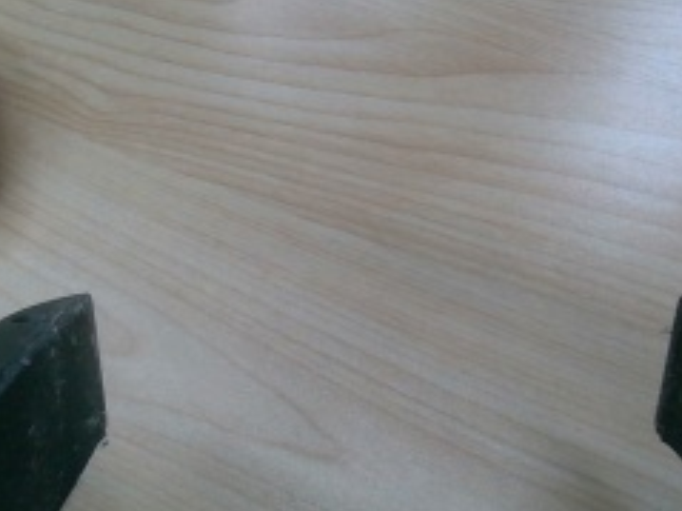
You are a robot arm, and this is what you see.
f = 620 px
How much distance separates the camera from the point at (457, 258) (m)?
Approximately 0.139 m.
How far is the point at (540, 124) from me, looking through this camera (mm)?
Roughly 168 mm from the viewpoint.
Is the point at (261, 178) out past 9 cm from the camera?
Yes
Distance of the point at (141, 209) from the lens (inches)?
Depth: 6.0 in.
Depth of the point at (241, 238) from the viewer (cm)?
14.5 cm.
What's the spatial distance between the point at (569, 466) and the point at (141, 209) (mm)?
Straight line: 110 mm.
